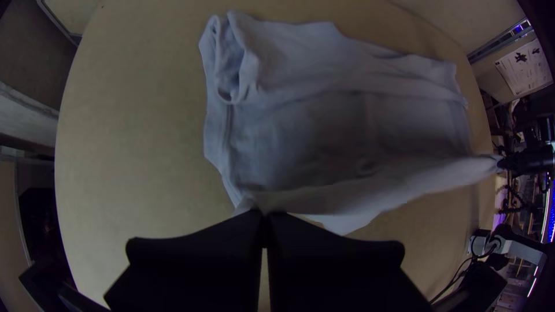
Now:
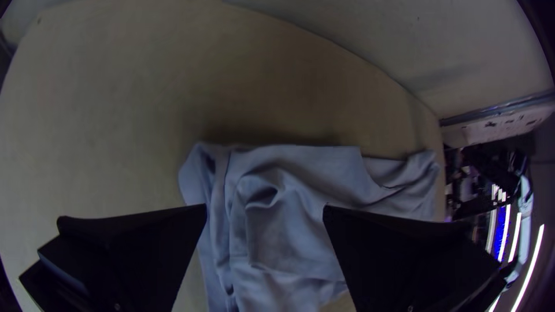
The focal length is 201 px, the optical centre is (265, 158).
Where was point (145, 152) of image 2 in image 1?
[181, 37]
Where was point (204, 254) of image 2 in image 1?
[211, 83]
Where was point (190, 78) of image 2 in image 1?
[208, 5]
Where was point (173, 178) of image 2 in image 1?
[196, 46]
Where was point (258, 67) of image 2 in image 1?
out of view
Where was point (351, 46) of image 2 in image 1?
out of view
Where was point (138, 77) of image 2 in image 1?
[177, 10]
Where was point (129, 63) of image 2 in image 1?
[171, 6]
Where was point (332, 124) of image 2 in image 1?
[316, 19]
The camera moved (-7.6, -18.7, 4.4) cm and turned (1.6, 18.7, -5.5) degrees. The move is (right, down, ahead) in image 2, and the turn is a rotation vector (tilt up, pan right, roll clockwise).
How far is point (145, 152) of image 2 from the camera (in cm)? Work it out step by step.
Same point in image 1: (181, 37)
Lens distortion: too large to triangulate
Estimated depth ~ 15.4 cm
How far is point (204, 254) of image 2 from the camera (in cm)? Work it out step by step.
Same point in image 1: (211, 83)
Lens distortion: too large to triangulate
Estimated depth ~ 16.1 cm
